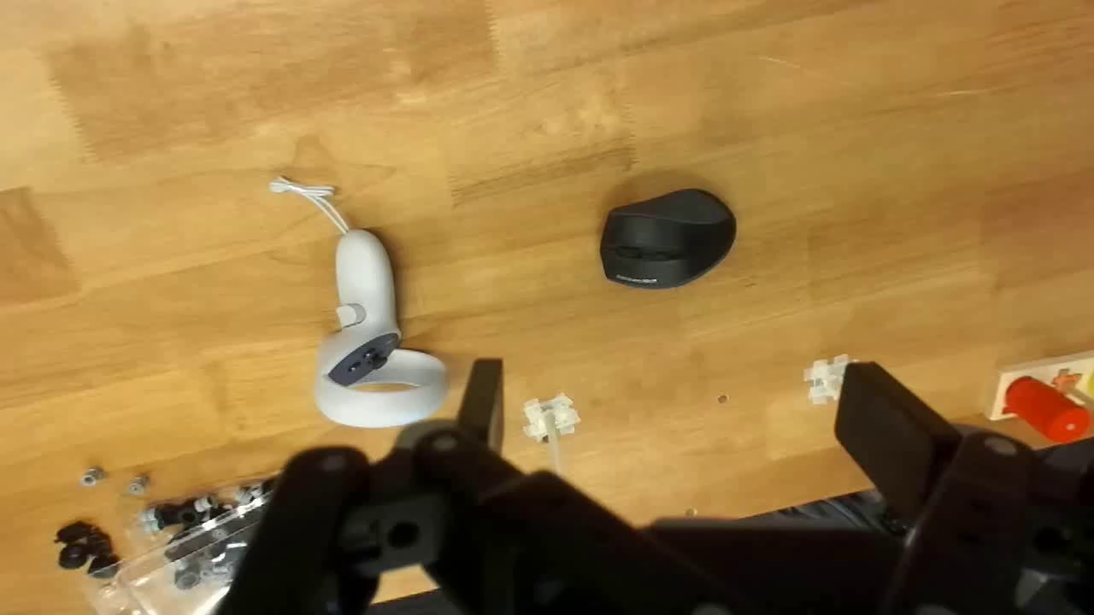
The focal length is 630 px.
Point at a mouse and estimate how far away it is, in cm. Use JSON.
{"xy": [666, 243], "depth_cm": 44.4}
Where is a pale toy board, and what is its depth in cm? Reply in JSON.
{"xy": [1036, 369], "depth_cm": 58.1}
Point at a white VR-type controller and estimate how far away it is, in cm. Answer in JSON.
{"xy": [356, 342], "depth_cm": 43.6}
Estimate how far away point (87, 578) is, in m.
0.560
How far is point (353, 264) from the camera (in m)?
0.434
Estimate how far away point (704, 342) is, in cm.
52.8
